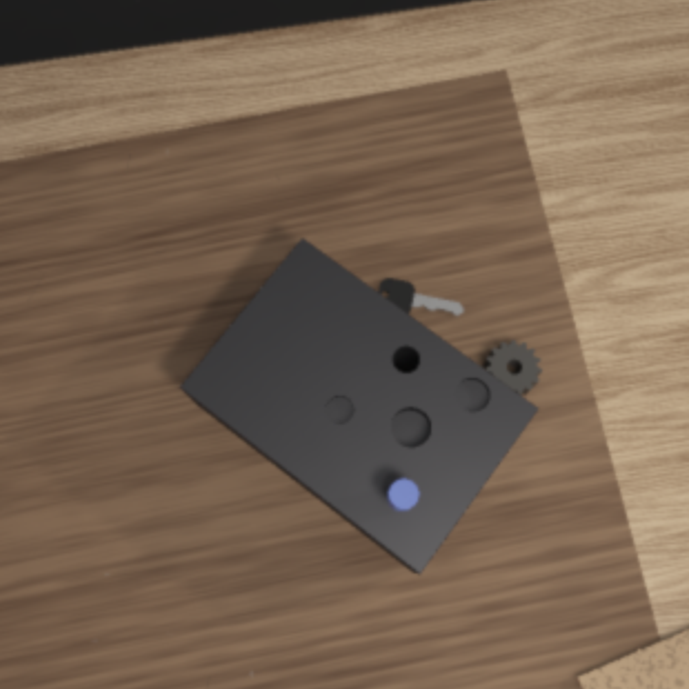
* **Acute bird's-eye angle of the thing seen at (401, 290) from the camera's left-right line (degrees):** 12
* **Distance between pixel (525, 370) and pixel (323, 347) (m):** 0.11
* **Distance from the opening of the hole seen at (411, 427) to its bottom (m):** 0.01
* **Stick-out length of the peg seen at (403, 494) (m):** 0.02
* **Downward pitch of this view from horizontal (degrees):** 76
